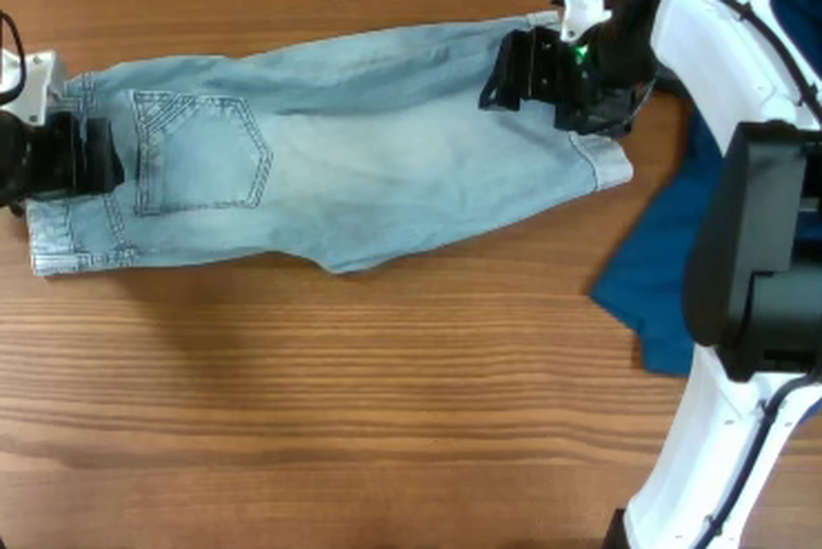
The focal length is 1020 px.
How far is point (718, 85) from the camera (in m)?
0.604
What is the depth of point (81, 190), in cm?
83.9
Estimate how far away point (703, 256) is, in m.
0.562
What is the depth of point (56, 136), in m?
0.834
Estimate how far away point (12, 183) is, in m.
0.810
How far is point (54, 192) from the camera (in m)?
0.826
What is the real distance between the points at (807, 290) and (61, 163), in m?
0.547
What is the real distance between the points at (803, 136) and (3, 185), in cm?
56.4
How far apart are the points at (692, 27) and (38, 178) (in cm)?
50.0
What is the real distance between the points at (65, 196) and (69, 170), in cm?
2.3
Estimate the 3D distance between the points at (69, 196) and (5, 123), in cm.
8.6
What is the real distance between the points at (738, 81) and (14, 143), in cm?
50.8
